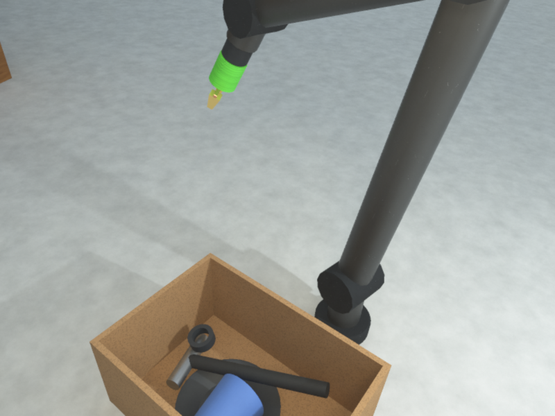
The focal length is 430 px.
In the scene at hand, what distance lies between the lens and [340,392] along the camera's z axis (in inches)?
29.77

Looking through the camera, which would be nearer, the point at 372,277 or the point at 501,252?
the point at 372,277

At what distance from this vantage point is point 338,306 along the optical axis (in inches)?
31.96

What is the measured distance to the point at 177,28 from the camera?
8.575 feet

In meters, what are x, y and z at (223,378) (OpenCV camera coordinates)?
(-0.089, 0.284, 0.718)

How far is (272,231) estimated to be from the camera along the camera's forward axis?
1.148 m

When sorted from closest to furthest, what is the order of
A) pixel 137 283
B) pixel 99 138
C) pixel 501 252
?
1. pixel 137 283
2. pixel 501 252
3. pixel 99 138

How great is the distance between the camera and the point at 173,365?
0.819m

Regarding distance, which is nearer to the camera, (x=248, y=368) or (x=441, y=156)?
(x=248, y=368)

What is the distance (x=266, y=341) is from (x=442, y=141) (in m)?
1.133

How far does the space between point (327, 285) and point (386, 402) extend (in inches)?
9.20

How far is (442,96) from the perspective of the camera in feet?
1.722

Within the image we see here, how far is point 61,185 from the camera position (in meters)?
1.267

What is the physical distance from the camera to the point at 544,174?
4.791ft

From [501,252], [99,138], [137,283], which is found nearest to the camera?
[137,283]

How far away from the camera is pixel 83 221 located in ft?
3.749

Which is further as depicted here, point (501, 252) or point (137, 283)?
point (501, 252)

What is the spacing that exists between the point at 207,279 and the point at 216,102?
365mm

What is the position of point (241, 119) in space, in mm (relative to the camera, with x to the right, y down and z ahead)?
(-141, -343, 1674)

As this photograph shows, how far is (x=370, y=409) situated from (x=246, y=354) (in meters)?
0.271

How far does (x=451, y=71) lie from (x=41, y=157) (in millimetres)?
1299

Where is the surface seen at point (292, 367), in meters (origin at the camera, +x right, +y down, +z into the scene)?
(0.028, 0.303, 0.818)

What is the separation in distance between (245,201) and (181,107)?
68.0cm
